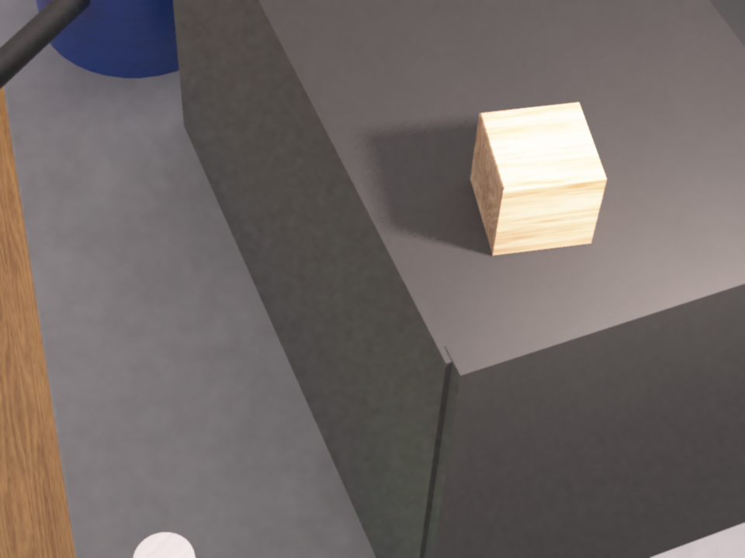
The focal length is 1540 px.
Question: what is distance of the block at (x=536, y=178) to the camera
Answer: 28.9 inches

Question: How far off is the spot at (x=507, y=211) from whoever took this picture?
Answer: 29.3 inches

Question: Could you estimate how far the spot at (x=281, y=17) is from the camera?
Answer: 34.2 inches

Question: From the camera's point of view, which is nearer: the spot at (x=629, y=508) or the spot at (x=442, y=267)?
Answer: the spot at (x=442, y=267)

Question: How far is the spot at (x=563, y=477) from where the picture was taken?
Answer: 33.9 inches

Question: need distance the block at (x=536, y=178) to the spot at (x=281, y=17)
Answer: 8.3 inches

